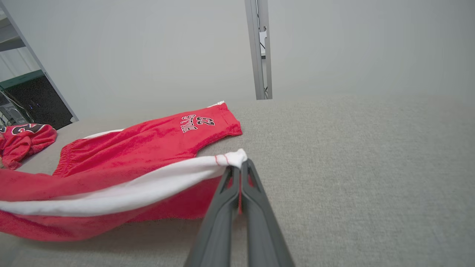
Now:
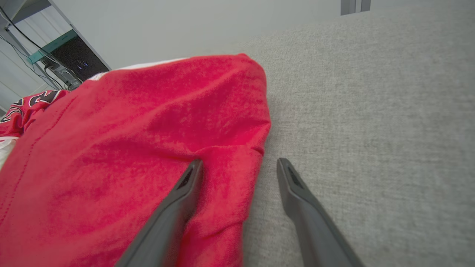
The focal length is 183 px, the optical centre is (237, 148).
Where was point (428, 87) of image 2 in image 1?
[250, 133]
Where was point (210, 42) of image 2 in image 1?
[169, 103]
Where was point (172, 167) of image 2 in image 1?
[151, 156]
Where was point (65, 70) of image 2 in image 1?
[14, 108]
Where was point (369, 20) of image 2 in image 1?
[248, 107]
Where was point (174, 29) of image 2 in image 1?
[141, 90]
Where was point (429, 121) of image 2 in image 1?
[245, 143]
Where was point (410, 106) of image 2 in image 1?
[241, 139]
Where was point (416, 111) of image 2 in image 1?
[242, 140]
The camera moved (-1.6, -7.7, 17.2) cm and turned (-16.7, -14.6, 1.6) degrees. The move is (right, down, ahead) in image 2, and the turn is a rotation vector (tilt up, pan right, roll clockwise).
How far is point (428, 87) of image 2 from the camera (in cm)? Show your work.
Match in image 1: (250, 133)
Lens distortion: too large to triangulate
Depth by eye ≈ 10.0 cm
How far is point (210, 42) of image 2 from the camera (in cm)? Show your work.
Match in image 1: (169, 103)
Lens distortion: small
With the camera's turn undone = (169, 103) rotated by (16.7, 14.6, -1.6) degrees = (212, 47)
Disparity in y = 47 − 42 = 5 px, too small to triangulate
Depth by eye ≈ 61.1 cm
